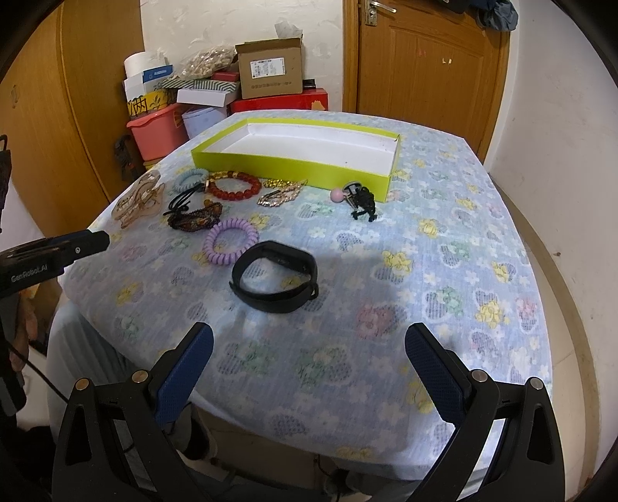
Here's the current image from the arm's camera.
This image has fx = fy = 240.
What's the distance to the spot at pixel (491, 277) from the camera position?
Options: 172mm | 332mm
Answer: 172mm
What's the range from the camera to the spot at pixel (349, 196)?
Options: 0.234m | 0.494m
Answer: 0.234m
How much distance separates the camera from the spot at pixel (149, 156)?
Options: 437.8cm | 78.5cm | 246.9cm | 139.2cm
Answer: 78.5cm
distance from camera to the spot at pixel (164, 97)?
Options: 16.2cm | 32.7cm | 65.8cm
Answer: 65.8cm
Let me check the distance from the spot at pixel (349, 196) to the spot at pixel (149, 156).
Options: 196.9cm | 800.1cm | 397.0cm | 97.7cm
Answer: 97.7cm
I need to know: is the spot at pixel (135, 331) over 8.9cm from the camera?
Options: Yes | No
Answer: Yes
